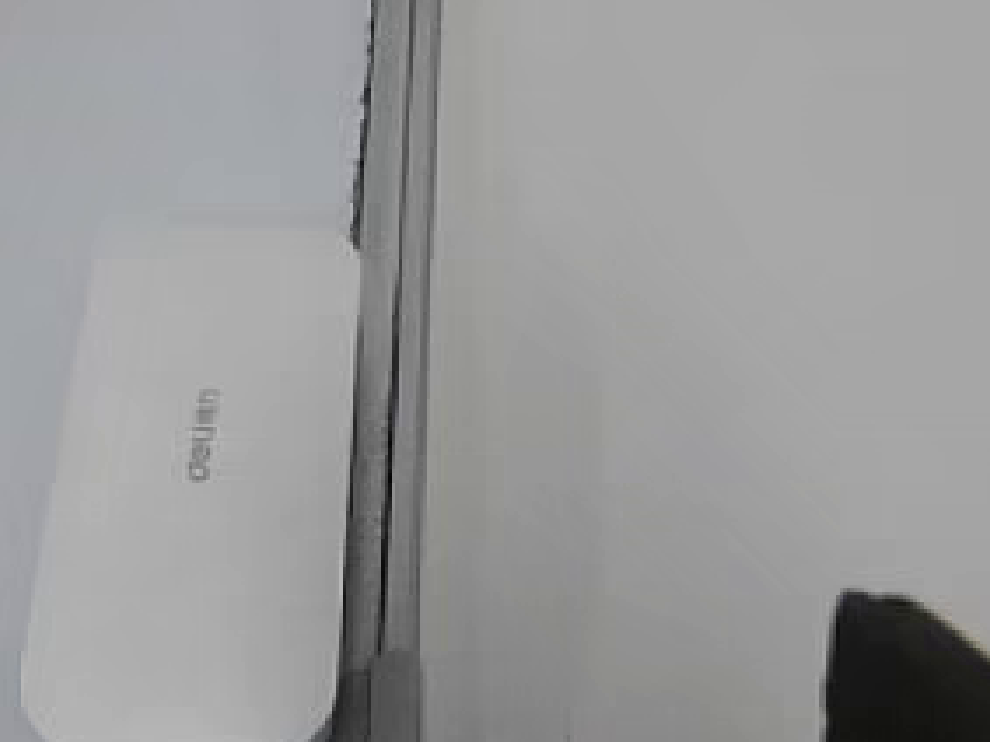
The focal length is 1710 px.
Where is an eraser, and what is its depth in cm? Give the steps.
Position in the image: (197, 498)
Edge pixels: (49, 492), (346, 510)
Size in the image = √((346 - 49)² + (510 - 492)²) = 298 px
Actual size ≈ 6.4 cm
Depth = focal length · actual size / size in the image = 1710 · 6.4 / 298 = 36.7 cm
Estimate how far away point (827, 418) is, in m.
0.40
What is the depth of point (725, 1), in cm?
47.9
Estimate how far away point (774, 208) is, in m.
0.43
